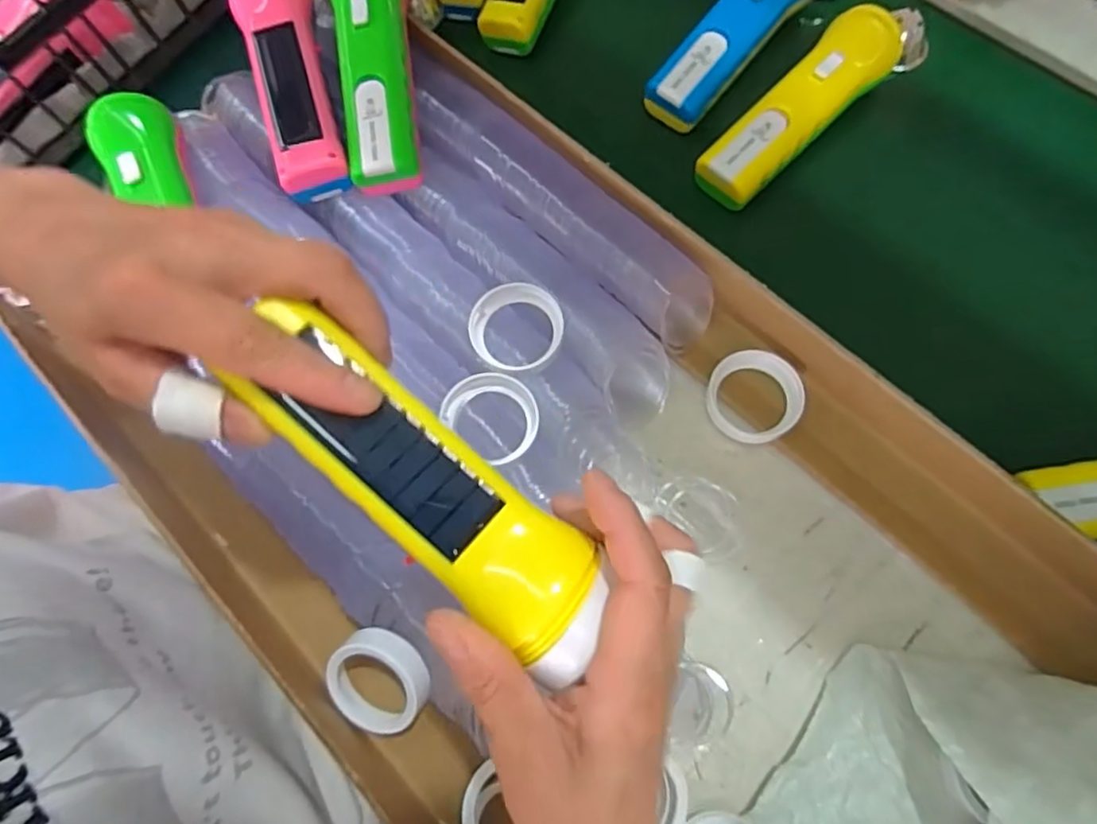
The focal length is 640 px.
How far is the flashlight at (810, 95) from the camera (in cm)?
43.6
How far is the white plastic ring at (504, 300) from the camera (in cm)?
37.7
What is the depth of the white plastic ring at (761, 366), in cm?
37.8
